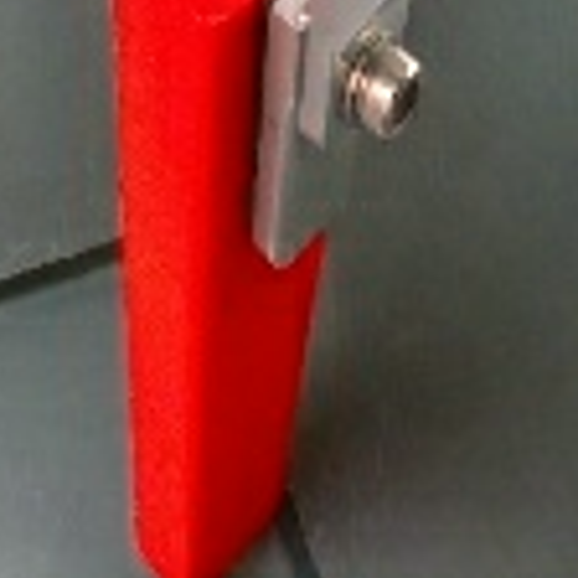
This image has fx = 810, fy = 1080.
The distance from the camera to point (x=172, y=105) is 13.6 centimetres.
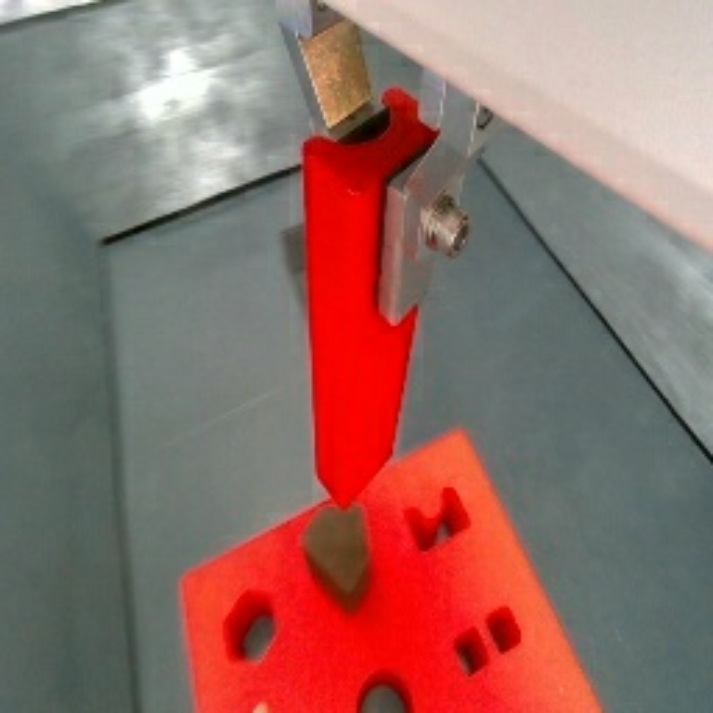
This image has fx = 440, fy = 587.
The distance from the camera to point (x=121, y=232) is 54.6 centimetres.
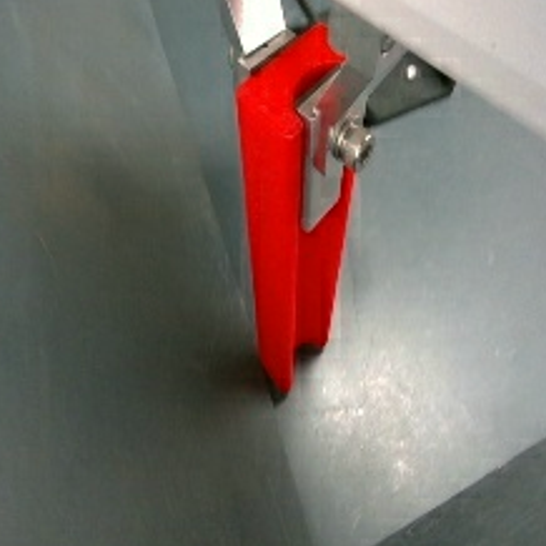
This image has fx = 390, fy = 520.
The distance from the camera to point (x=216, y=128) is 32.7 centimetres.
